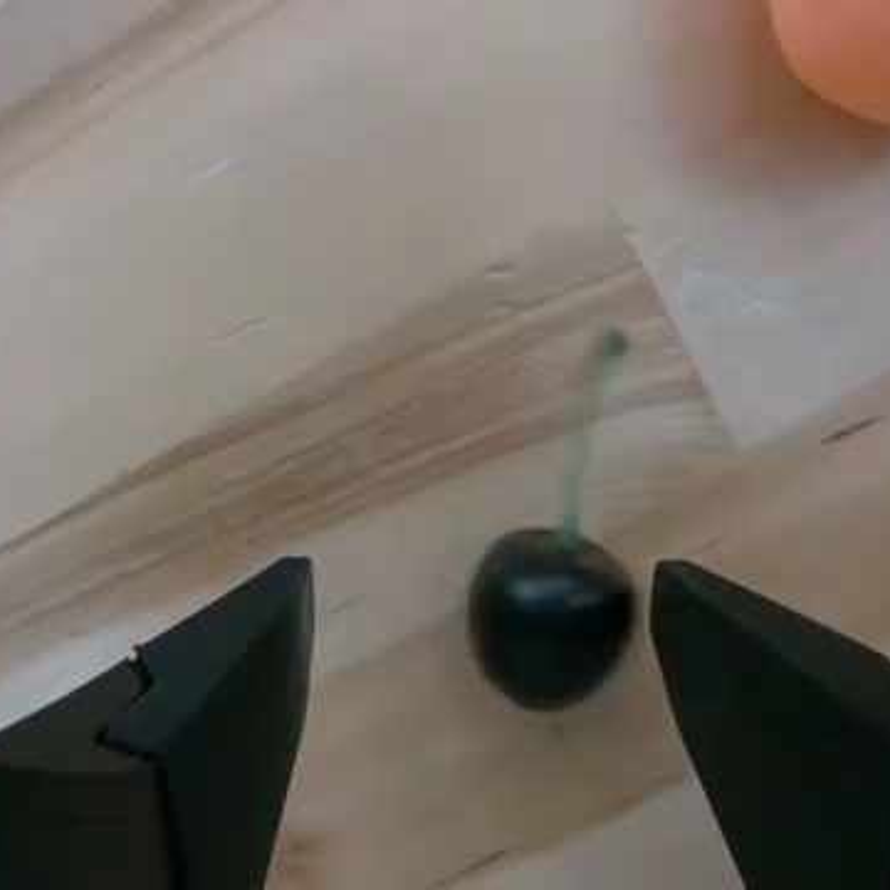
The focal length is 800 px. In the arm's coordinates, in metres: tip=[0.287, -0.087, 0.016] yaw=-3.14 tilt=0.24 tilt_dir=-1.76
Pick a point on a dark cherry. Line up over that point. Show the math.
Dark cherry: at (550, 589)
Spot straight below the gripper: (455, 524)
Gap right in the image ≈ 0.014 m
Gap up in the image ≈ -0.007 m
Image right, in the arm's axes = (cos(yaw), sin(yaw)) = (cos(-3.14), sin(-3.14)) = (-1.000, -0.002)
Image up, in the arm's axes = (-sin(yaw), cos(yaw)) = (0.002, -1.000)
Move = gap right * image right + gap up * image up = 0.014 * (-1.000, -0.002) + (-0.007) * (0.002, -1.000) = (-0.014, 0.007) m
Target = tip + move = (0.287, -0.087) + (-0.014, 0.007) = (0.273, -0.080) m
Distance to move = sqrt((-0.014)^2 + 0.007^2) = 0.016 m
Lined up before moving (within 0.02 m)? 0.016 < 0.02, so yes
